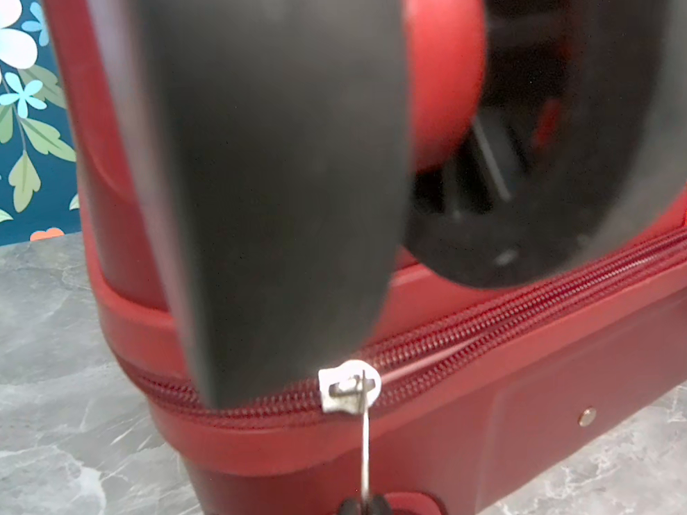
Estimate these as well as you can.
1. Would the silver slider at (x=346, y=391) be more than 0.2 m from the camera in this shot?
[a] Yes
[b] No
b
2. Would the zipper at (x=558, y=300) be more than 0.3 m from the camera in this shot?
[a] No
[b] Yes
a
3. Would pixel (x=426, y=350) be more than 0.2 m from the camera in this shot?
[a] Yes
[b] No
b
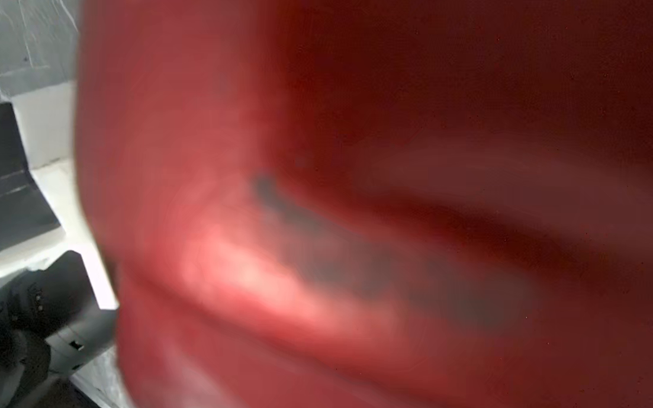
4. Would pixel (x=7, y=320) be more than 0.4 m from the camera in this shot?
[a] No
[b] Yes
a
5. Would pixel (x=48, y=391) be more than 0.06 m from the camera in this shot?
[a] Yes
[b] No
a
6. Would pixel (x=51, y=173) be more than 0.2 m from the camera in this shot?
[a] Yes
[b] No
b
